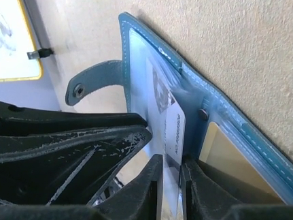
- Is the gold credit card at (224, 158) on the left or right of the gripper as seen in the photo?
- Right
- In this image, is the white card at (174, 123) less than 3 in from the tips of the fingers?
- Yes
